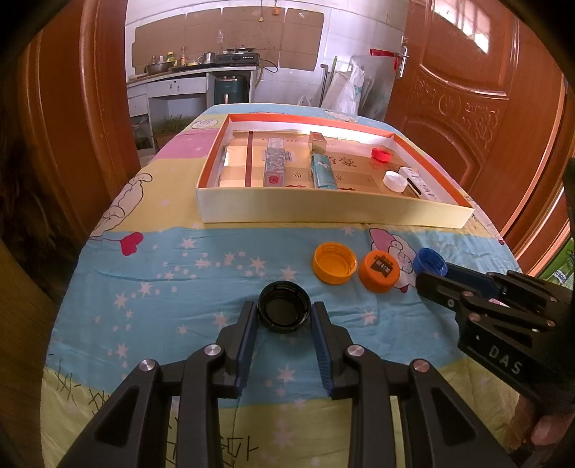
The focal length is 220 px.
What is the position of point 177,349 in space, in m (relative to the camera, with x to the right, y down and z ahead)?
(-0.060, 0.054, 0.103)

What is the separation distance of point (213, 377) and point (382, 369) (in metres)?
0.059

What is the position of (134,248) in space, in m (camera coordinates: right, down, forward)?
(-0.117, -0.002, 0.143)

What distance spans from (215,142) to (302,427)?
0.255 metres

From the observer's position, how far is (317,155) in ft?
0.778

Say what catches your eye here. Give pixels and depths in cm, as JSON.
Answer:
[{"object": "bench", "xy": [151, 273], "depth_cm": 13.1}, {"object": "tray", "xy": [323, 212], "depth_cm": 17.7}, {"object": "black cap", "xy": [284, 306], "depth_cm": 12.4}]

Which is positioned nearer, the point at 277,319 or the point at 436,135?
the point at 277,319

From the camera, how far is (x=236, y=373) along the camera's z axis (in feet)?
0.224

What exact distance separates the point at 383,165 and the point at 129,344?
0.344 m

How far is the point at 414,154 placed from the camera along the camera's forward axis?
0.959 ft

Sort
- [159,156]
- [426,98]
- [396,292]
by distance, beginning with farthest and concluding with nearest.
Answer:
[426,98]
[159,156]
[396,292]

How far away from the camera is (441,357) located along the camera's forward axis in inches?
4.36

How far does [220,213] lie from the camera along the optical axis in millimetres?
164

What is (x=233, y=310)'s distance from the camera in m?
0.125

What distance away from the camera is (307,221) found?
0.596 ft

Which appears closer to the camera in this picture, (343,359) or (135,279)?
(343,359)

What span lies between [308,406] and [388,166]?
30.8 cm

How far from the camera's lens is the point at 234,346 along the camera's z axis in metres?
0.078
